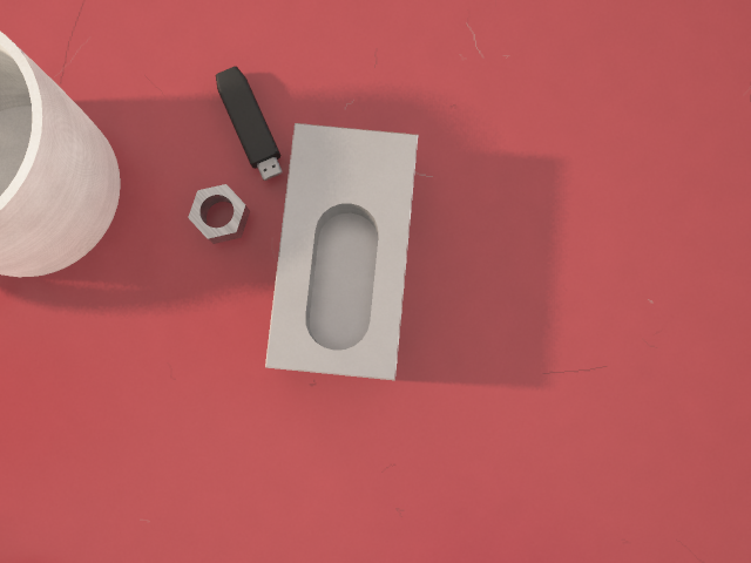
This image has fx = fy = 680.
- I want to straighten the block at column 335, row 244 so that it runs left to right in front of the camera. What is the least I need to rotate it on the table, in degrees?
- About 84°.
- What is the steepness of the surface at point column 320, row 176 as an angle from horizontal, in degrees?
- About 0°.
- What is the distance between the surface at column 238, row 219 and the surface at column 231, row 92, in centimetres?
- About 5.2 cm.
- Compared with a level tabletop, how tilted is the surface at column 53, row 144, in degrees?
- About 90°.
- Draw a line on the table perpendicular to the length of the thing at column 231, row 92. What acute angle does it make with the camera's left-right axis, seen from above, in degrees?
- About 25°.
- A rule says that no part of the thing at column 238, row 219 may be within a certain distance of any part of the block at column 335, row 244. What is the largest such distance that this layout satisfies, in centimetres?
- About 1.7 cm.
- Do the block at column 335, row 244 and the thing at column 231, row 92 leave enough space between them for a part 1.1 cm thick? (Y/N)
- N.
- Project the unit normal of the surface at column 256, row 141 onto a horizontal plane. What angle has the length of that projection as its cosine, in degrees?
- About 90°.
